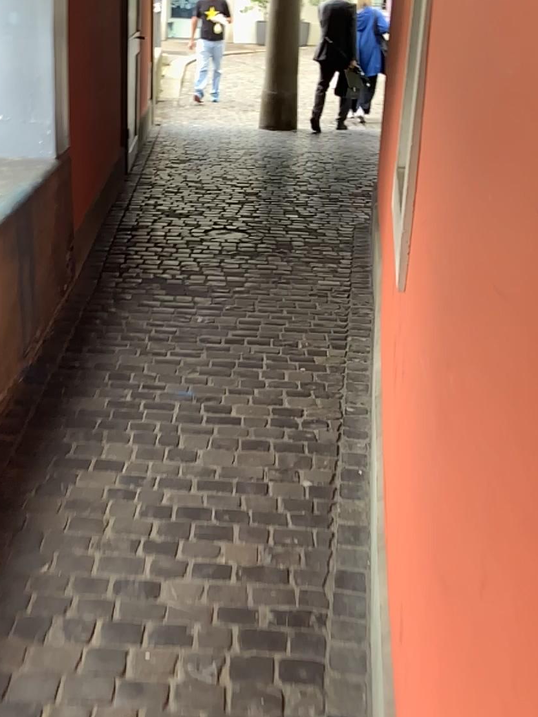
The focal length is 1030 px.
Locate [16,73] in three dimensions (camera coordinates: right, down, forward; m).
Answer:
(-1.06, -1.20, 4.24)

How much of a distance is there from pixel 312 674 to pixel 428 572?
792 mm

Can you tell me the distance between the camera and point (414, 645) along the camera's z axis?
1572 mm

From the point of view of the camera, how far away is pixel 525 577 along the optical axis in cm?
97

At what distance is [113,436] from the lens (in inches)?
128

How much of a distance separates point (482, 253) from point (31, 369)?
285 cm

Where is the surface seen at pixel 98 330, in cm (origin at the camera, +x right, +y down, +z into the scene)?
(-71, -12, 426)

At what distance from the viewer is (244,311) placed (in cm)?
454

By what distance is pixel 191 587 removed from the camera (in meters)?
2.46

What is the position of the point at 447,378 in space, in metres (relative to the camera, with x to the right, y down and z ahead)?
(0.22, 0.02, 1.31)

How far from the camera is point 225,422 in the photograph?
3.41 metres

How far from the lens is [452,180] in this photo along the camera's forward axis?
4.42 feet

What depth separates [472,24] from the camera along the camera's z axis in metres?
1.24

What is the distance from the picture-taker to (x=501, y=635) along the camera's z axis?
1.05 m
